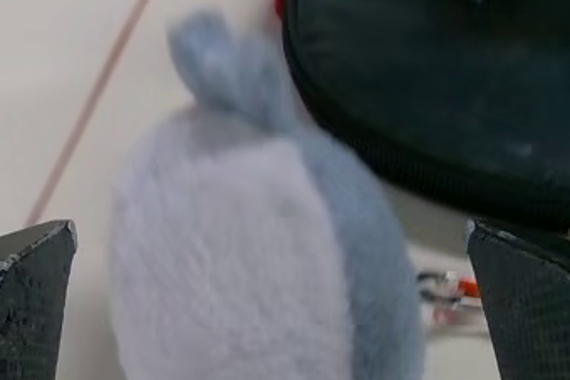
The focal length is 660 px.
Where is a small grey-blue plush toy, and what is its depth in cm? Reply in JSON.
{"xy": [262, 342], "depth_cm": 11.4}
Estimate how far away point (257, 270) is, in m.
0.115
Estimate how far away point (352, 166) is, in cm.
12.7
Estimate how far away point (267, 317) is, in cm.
11.4
